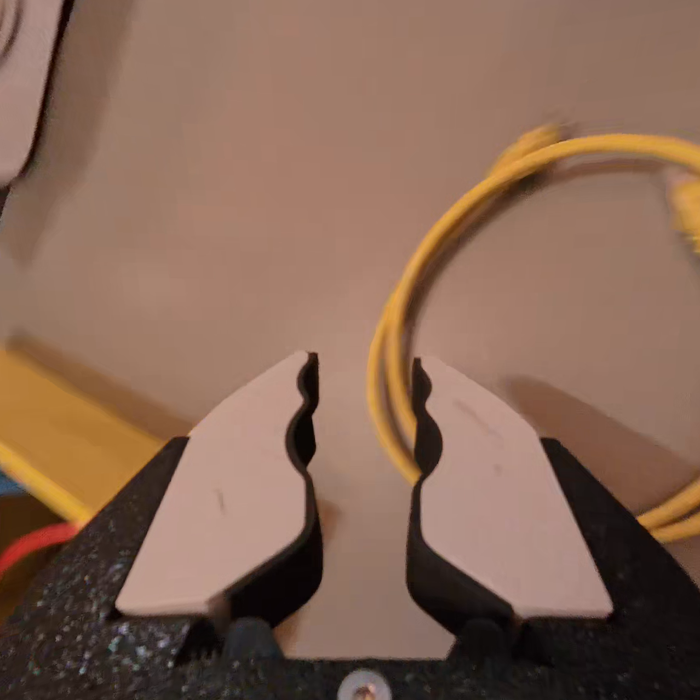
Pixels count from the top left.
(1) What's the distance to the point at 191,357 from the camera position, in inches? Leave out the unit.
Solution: 10.8
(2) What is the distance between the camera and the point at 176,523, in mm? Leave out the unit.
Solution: 72
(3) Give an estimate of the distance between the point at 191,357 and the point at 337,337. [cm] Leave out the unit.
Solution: 9.8
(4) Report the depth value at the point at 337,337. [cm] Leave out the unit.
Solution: 23.8
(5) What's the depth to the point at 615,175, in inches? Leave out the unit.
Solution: 7.6
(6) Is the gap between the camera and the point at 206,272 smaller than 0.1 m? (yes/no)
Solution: no
